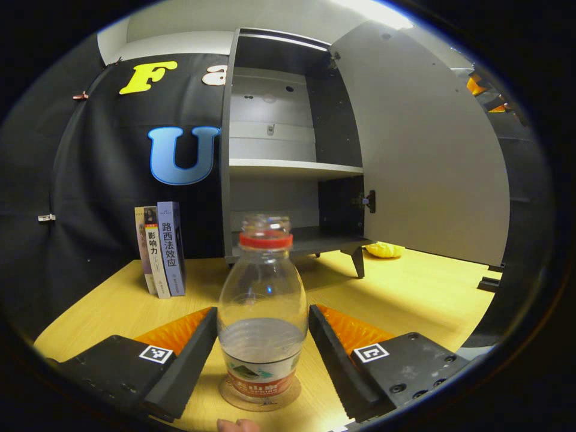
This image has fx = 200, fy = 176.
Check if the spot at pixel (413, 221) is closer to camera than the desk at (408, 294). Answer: Yes.
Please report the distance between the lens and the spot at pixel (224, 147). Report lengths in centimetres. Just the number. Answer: 32.4
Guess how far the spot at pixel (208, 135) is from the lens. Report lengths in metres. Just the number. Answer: 0.709
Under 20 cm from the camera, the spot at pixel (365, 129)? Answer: No.
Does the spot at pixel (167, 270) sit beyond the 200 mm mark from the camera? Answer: Yes.
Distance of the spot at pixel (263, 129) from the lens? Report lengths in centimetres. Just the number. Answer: 63.4
